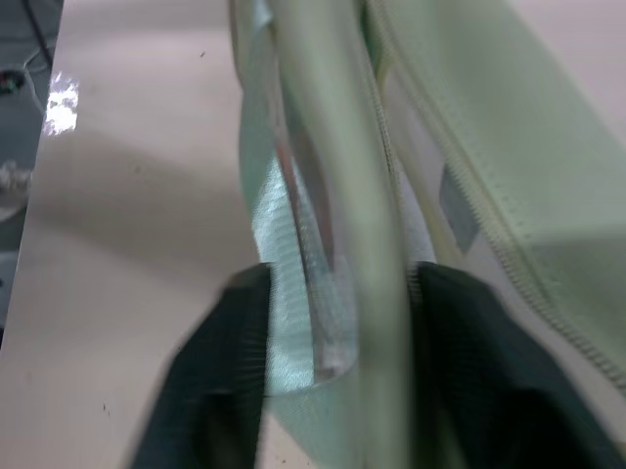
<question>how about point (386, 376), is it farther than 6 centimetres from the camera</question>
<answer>Yes.</answer>
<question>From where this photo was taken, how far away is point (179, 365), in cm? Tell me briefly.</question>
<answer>The image puts point (179, 365) at a depth of 6.6 centimetres.</answer>
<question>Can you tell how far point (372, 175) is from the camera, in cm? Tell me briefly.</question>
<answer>From the lens, point (372, 175) is about 8.3 centimetres away.</answer>
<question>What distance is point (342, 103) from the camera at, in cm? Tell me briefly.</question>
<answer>In camera coordinates, point (342, 103) has a depth of 8.5 centimetres.</answer>
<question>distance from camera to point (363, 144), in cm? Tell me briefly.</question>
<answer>From the lens, point (363, 144) is about 8.4 centimetres away.</answer>
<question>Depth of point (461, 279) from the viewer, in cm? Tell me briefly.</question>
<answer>The camera is separated from point (461, 279) by 7.8 centimetres.</answer>
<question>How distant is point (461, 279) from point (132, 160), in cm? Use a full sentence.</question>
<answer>A string stretched from point (132, 160) to point (461, 279) would measure 26.3 centimetres.</answer>
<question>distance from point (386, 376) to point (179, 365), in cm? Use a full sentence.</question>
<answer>The vector from point (386, 376) to point (179, 365) has a length of 3.9 centimetres.</answer>
